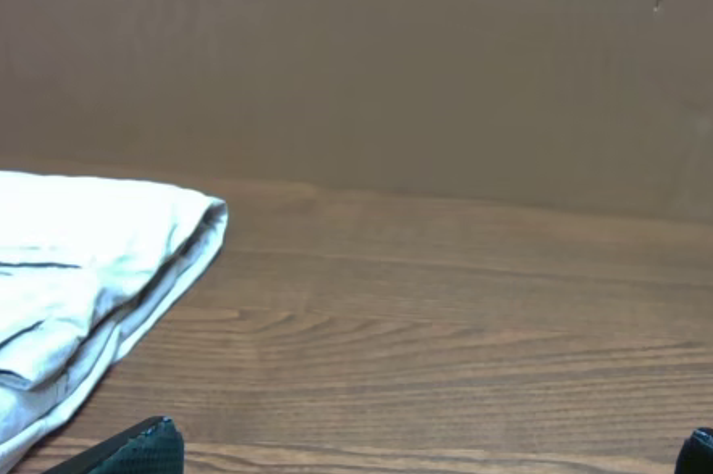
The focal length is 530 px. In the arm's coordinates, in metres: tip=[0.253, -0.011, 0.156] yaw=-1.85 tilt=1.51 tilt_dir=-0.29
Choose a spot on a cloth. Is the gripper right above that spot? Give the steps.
Cloth: at (62, 258)
Where the gripper would land: below the image
Offset right in the image ≈ -0.219 m
Offset up in the image ≈ 0.218 m
Image right, in the arm's axes = (cos(yaw), sin(yaw)) = (cos(-1.85), sin(-1.85)) = (-0.276, -0.961)
Image up, in the arm's axes = (-sin(yaw), cos(yaw)) = (0.961, -0.276)
Move = offset right × image right + offset up × image up = -0.219 × (-0.276, -0.961) + 0.218 × (0.961, -0.276) = (0.270, 0.150) m
Target = tip + move = (0.253, -0.011) + (0.270, 0.150) = (0.523, 0.139) m
Length of the move = √(0.270² + 0.150²) = 0.309 m
Lined up (within 0.02 m)? 0.309 ≥ 0.02, so no
